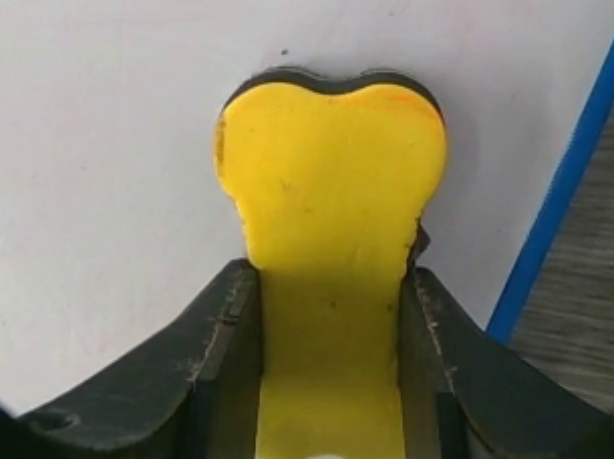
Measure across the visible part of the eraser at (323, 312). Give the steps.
Physical size: about 6.7 cm
Edge pixels: (318, 458), (333, 82)
Size in pixels = sqrt((333 - 318)^2 + (458 - 82)^2) = 376 px
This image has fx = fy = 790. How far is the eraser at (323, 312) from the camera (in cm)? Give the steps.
Distance from the camera = focal length * physical size / size in pixels = 790 * 6.7 / 376 = 14.1 cm
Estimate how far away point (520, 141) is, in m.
0.150
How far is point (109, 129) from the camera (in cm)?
15.1
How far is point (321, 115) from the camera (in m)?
0.127
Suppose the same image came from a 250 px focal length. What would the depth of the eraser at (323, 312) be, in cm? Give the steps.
Distance from the camera = focal length * physical size / size in pixels = 250 * 6.7 / 376 = 4.5 cm
